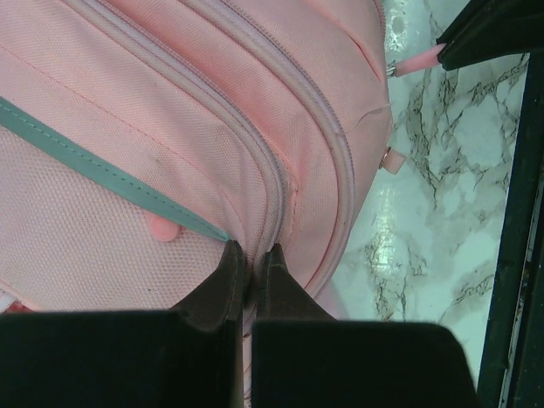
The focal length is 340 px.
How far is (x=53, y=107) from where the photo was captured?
0.137 m

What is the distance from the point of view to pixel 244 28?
0.414 ft

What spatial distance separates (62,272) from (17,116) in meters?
0.065

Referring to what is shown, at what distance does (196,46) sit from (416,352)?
5.17 inches

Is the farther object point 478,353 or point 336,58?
point 478,353

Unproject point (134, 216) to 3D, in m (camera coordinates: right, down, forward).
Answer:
(-0.055, 0.005, 0.137)

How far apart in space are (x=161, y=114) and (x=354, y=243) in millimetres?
221

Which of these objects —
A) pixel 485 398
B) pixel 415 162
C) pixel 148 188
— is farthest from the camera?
pixel 485 398

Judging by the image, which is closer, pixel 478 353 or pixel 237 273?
pixel 237 273

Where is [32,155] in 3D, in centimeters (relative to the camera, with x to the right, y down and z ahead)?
(-9.9, -2.0, 14.0)

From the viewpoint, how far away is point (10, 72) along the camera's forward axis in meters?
0.138

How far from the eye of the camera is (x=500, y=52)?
172 millimetres

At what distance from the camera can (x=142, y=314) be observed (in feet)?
0.112

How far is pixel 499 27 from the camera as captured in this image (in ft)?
0.515

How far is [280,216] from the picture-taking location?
5.09 inches

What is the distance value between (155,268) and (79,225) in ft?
0.119

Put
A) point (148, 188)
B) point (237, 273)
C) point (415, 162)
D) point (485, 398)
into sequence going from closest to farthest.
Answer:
point (237, 273) → point (148, 188) → point (415, 162) → point (485, 398)

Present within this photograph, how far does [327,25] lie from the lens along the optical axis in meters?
0.142

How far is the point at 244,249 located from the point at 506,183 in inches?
10.65

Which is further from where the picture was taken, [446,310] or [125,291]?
[446,310]

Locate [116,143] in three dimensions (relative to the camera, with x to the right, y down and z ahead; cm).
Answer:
(-6.2, -2.4, 13.6)

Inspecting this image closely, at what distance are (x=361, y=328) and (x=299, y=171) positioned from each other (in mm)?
106

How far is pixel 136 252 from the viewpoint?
5.41 inches
